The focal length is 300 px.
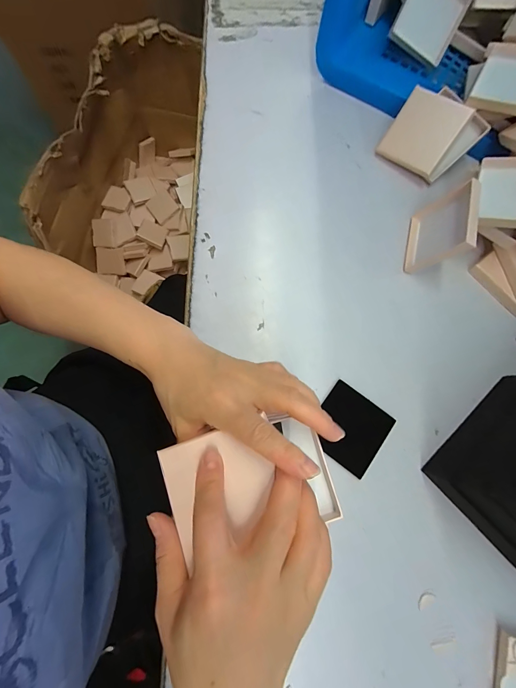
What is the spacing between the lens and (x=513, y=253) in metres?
0.320

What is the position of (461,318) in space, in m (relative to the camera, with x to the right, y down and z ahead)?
(0.248, -0.032, 0.363)

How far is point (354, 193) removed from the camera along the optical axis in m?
0.388

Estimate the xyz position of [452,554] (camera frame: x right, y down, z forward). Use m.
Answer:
(0.197, 0.212, 0.301)

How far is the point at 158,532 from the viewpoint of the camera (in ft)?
0.621

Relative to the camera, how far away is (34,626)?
6.29 inches

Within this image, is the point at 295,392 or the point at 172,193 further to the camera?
the point at 172,193

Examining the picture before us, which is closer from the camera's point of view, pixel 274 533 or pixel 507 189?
pixel 274 533

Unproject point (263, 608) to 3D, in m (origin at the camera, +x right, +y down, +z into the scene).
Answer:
(0.003, 0.137, 0.154)

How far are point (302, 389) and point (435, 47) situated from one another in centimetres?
48.1

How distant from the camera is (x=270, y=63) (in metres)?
0.415

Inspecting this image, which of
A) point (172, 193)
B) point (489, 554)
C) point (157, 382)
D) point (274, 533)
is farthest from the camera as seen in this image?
point (172, 193)

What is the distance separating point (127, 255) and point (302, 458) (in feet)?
3.066

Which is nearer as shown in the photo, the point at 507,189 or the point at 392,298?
the point at 507,189

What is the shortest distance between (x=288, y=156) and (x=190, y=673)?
48.1 centimetres

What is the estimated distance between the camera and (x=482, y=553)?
291mm

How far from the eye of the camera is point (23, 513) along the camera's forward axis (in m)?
0.178

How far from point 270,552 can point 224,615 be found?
0.035 meters

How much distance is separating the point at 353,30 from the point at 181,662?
0.638m

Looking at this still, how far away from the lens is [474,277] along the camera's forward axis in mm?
351

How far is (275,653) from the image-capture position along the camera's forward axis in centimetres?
15.9

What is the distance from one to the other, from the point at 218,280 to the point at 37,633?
0.303m

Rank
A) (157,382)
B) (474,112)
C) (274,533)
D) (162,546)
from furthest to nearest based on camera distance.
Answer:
1. (474,112)
2. (157,382)
3. (162,546)
4. (274,533)
